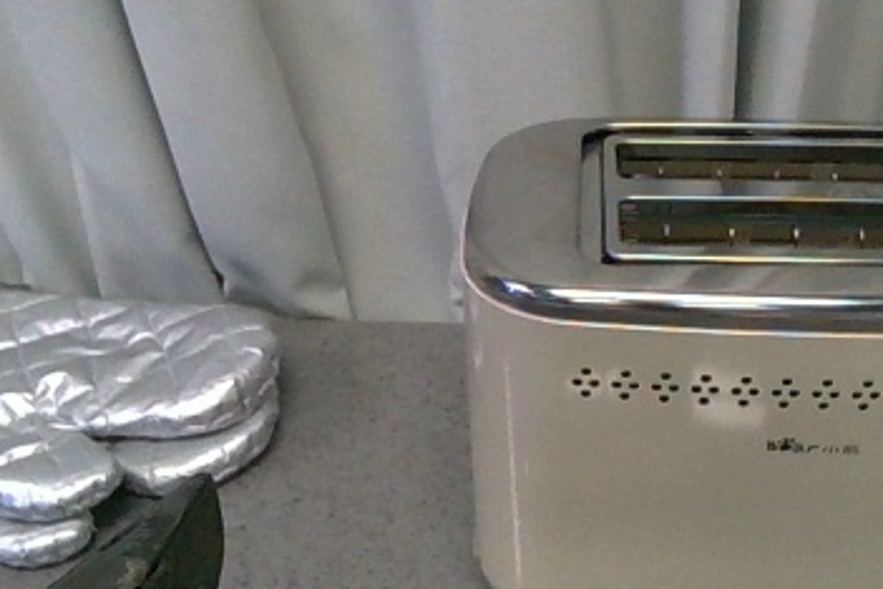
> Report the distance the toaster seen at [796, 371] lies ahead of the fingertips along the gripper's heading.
The toaster seen at [796, 371]: 0.191 m.
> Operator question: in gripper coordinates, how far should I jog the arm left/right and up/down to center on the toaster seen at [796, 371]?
It's 0.077 m right and 0.120 m down in the gripper's frame.
